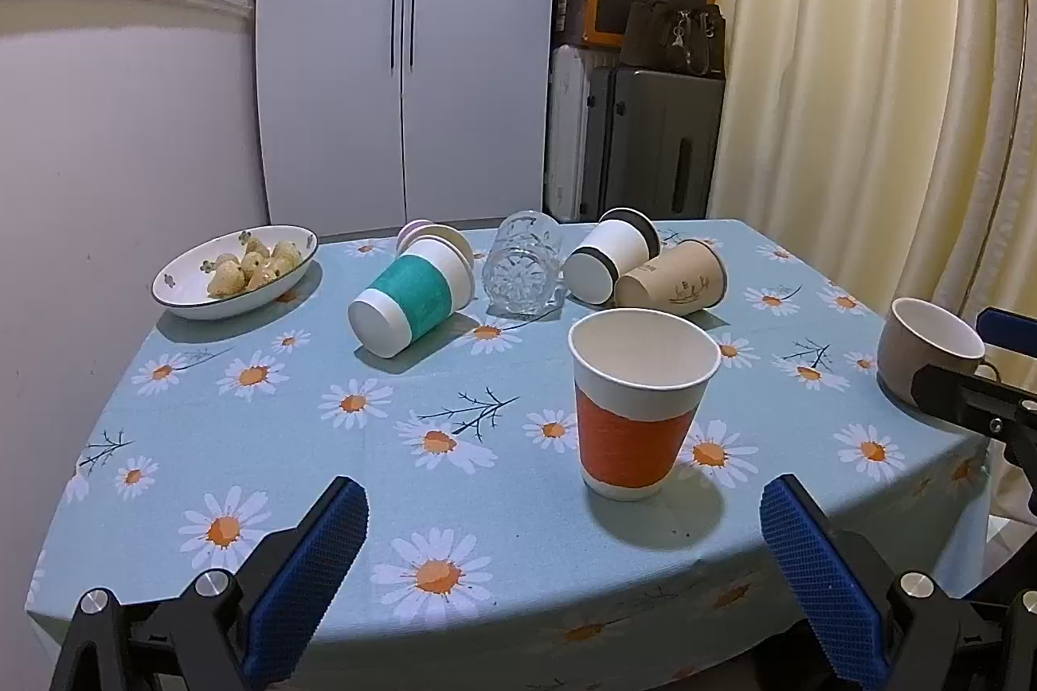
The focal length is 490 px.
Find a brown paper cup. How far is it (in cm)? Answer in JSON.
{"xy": [686, 278], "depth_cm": 41.6}
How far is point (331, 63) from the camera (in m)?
1.26
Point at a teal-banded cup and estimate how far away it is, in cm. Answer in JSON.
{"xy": [429, 282], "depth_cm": 37.2}
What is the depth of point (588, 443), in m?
0.26
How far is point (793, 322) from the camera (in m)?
0.46
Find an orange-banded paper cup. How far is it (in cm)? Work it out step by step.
Location: (642, 364)
Edges: (640, 309), (658, 489)
Size in pixels = sqrt((658 - 640)^2 + (489 - 309)^2) = 181 px
Physical size: about 10.2 cm
Depth = focal length * physical size / size in pixels = 490 * 10.2 / 181 = 27.6 cm
